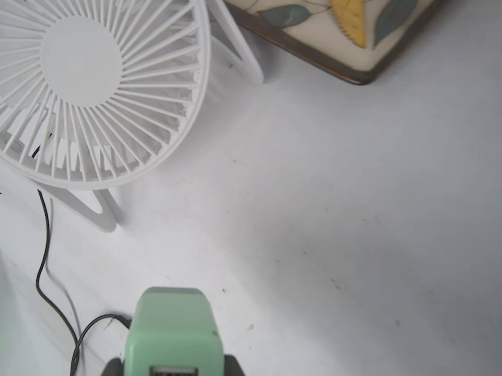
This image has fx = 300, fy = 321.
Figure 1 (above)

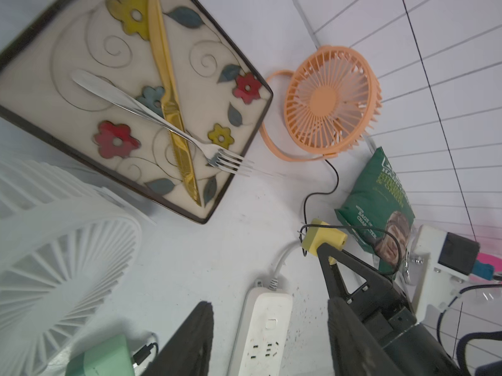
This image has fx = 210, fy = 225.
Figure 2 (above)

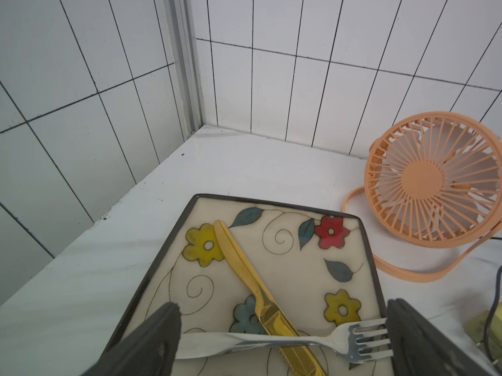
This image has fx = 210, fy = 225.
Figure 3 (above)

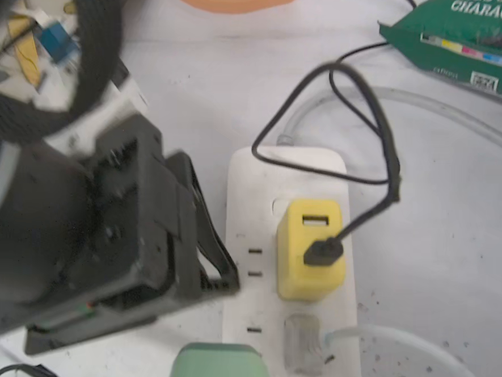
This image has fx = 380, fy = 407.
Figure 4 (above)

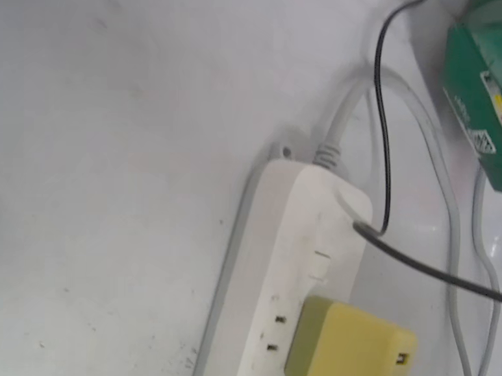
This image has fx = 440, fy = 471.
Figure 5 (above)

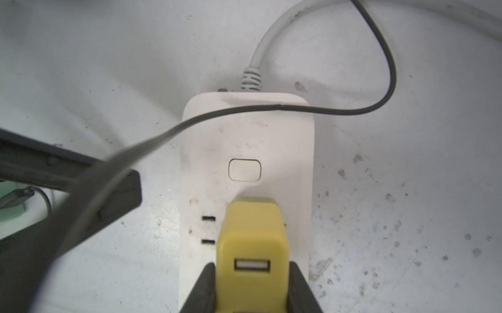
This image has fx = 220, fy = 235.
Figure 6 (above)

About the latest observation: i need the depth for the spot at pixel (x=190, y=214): approx. 12.0 cm
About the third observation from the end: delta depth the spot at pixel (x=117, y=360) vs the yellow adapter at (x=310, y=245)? approx. 3.7 cm
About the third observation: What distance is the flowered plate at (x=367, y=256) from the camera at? approx. 22.3 cm
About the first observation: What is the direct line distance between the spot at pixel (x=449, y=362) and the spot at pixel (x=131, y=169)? approx. 17.2 cm
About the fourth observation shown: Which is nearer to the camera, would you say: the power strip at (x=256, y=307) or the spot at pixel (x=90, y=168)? the spot at pixel (x=90, y=168)
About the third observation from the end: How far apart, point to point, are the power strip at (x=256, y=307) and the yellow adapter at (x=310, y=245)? approx. 6.3 cm
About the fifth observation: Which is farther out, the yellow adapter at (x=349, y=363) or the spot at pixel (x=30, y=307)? the yellow adapter at (x=349, y=363)
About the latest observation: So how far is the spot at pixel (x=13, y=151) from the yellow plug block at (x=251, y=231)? approx. 8.6 cm
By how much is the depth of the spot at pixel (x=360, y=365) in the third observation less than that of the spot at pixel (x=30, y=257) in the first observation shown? 6.6 cm
